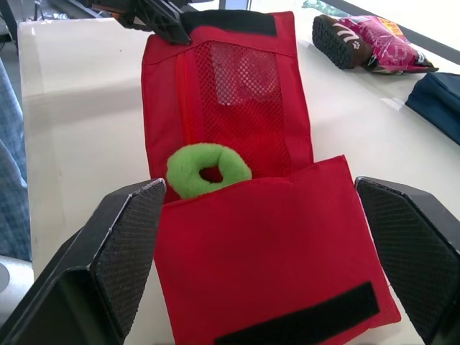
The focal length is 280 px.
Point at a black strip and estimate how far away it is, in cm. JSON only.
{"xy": [240, 21], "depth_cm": 29.6}
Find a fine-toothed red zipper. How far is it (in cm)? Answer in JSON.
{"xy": [181, 64], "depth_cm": 27.7}
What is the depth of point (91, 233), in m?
0.06
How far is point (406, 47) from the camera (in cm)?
53.4
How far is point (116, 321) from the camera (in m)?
0.06
